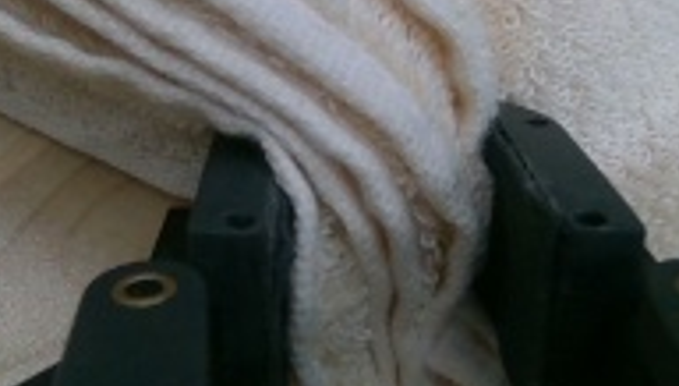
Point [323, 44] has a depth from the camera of 8.0cm.
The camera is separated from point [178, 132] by 9.2cm.
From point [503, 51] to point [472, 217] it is 2.1cm.
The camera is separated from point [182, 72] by 8.3cm.
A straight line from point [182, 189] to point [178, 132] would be 0.8cm long.
